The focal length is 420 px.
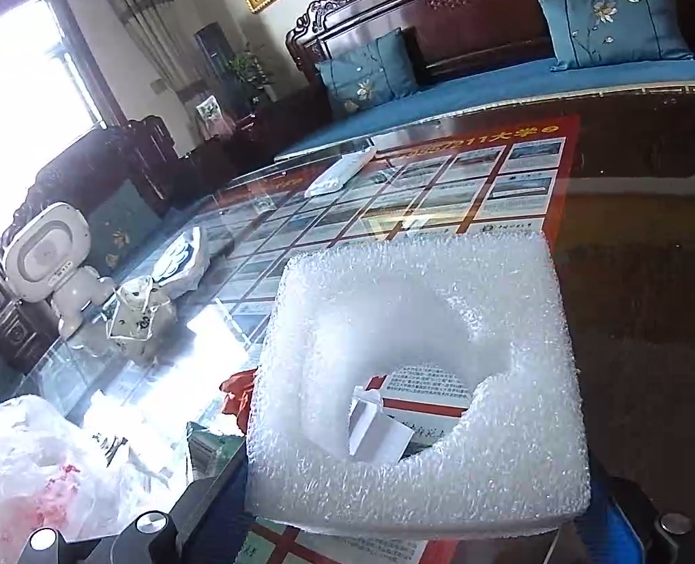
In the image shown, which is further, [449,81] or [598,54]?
[449,81]

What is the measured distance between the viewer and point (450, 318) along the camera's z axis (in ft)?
0.351

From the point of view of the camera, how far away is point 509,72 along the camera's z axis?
1.361 metres

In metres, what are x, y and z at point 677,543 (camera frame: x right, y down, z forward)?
(0.060, 0.048, 0.048)

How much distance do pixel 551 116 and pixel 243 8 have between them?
234.3 cm

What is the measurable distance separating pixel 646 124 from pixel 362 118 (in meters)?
1.433

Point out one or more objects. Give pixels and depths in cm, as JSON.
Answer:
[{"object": "orange-red scrap", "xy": [239, 392], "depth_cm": 26.3}, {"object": "green wrapper", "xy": [209, 447], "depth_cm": 22.2}, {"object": "white foam block", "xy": [419, 380], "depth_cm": 25.4}]

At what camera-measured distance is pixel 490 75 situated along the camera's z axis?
1455 millimetres

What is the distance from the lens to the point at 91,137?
1.889 meters

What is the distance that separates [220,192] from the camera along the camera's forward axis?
130.2 centimetres

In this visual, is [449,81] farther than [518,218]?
Yes

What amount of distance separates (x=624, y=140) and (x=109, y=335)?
696 millimetres

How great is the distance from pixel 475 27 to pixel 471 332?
1.781 meters

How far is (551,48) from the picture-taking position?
129.6cm

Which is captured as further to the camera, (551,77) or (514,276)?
(551,77)

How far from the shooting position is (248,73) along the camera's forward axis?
7.076 feet

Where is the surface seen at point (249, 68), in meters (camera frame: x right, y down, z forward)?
(-0.598, -1.233, 2.152)

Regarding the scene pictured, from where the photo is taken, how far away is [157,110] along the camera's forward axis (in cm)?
225.3
